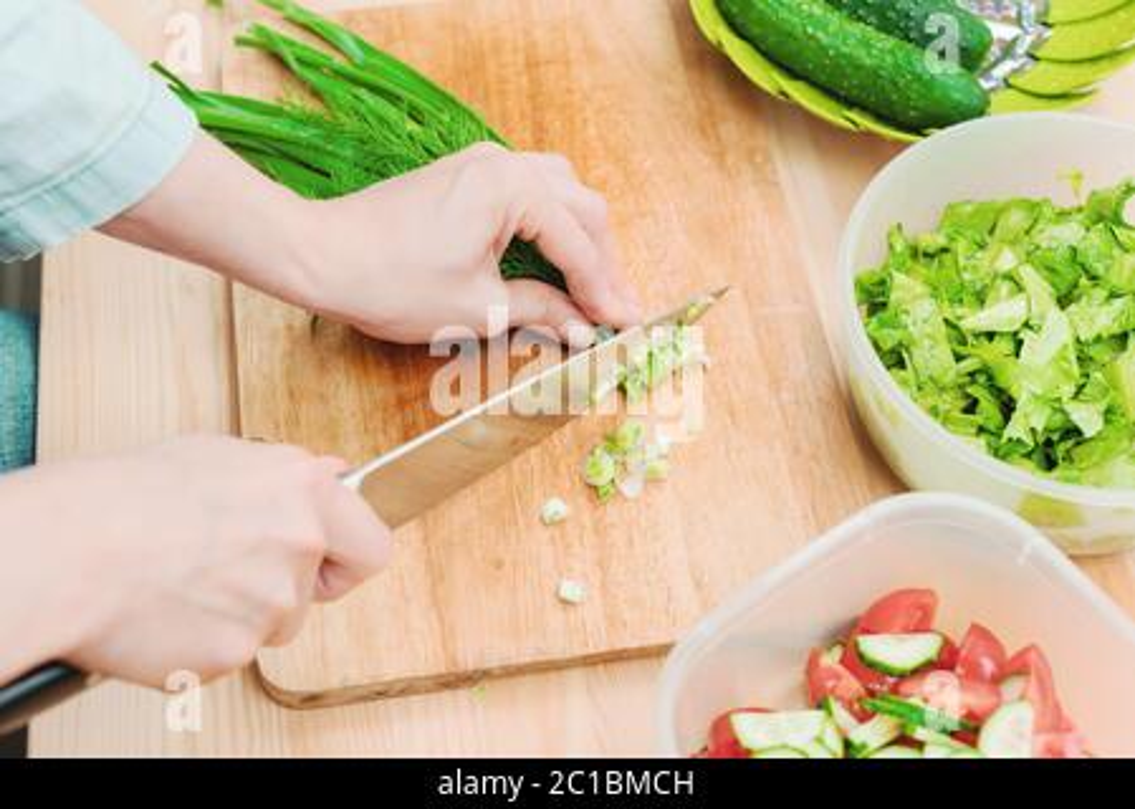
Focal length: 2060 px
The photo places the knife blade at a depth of 928 mm.
